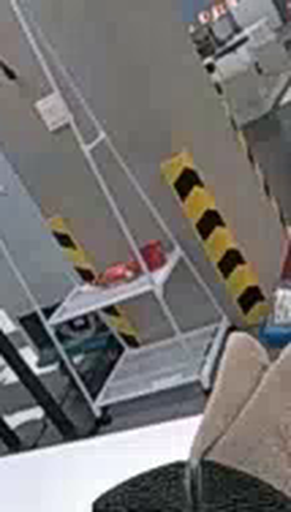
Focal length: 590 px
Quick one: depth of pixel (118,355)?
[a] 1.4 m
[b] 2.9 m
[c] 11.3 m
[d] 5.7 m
b
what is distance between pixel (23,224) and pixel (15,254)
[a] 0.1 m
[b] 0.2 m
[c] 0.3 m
b
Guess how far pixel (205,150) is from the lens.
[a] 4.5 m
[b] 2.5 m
b
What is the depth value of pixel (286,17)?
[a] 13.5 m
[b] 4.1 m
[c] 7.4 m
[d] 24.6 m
a
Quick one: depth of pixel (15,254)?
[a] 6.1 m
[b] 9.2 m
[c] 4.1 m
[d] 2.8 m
d
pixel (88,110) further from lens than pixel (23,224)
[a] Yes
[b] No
b
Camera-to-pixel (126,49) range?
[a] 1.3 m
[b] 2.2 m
b
